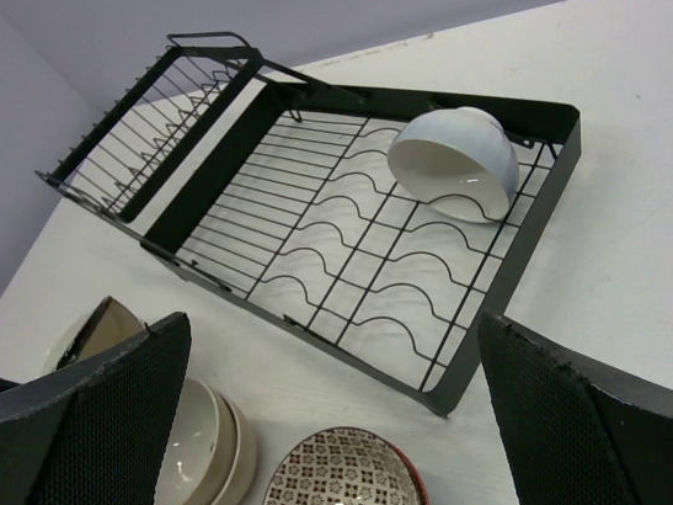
[request] Pick the nearer of the point at (164,395) and the point at (233,340).
A. the point at (164,395)
B. the point at (233,340)
[reply] A.
[request] Pick the nearer of the point at (119,91) and the point at (657,201).
A. the point at (657,201)
B. the point at (119,91)
[reply] A.
[request] Pick the nearer of the point at (244,333) and the point at (308,40).
A. the point at (244,333)
B. the point at (308,40)
[reply] A.
[request] How much distance separates the camera from the point at (156,426)?
A. 256 millimetres
B. 542 millimetres
C. 1148 millimetres
D. 121 millimetres
[reply] D.
[request] Not the pixel distance, the real one: how far is the point at (156,426) from the point at (233,340)?
A. 833 millimetres
B. 93 millimetres
C. 401 millimetres
D. 193 millimetres
[reply] C.
